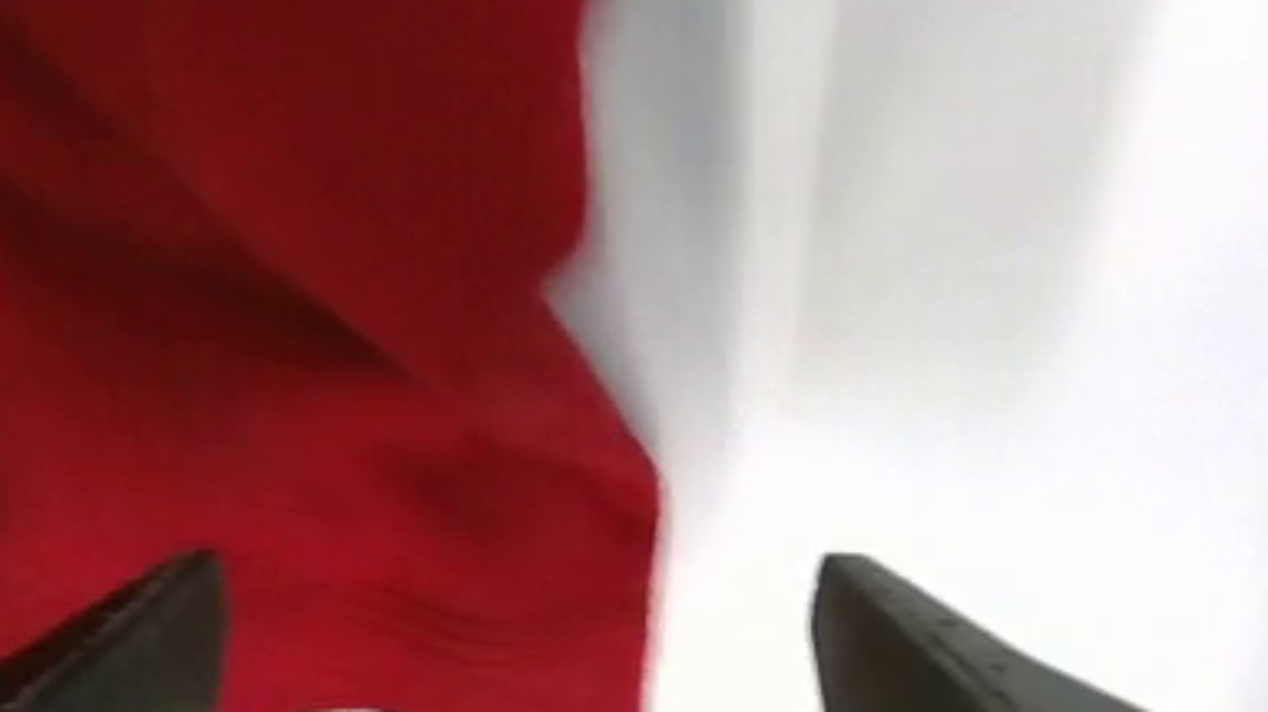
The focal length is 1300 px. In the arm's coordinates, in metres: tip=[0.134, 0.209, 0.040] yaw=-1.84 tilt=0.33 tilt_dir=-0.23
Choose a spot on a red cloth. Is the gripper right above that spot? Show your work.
Red cloth: pixel (24, 157)
Going straight down, the gripper lands at: (521, 448)
Error right in the picture ≈ -0.054 m
Error up in the picture ≈ 0.043 m
Picture right, in the arm's axes = (cos(yaw), sin(yaw)) = (cos(-1.84), sin(-1.84)) = (-0.266, -0.964)
Picture up, in the arm's axes = (-sin(yaw), cos(yaw)) = (0.964, -0.266)
Move = error right · picture right + error up · picture up = -0.054 · (-0.266, -0.964) + 0.043 · (0.964, -0.266) = (0.056, 0.041) m
New position = tip + move = (0.134, 0.209) + (0.056, 0.041) = (0.190, 0.250) m
Length of the move = √(0.056² + 0.041²) = 0.069 m
Lined up (within 0.02 m)? 0.069 ≥ 0.02, so no
